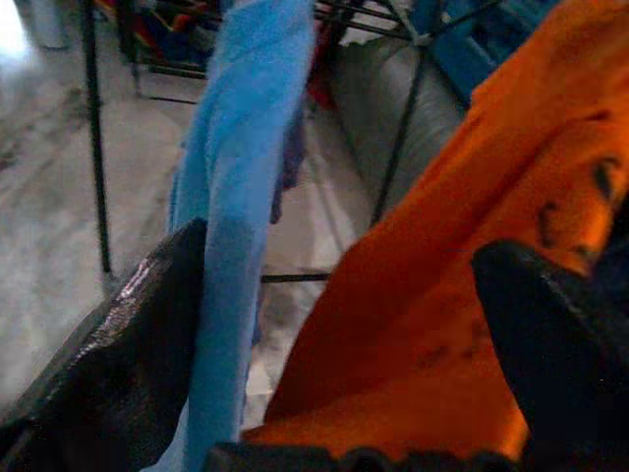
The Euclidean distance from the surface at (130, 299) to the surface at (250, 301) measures 1.0 inches.
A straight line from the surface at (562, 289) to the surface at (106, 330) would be 3.1 inches long.
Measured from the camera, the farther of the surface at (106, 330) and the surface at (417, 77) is the surface at (417, 77).
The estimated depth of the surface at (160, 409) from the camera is 2.8 inches.
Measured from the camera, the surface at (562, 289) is 2.9 inches away.
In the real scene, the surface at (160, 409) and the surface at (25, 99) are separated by 48.3 inches, point to point.
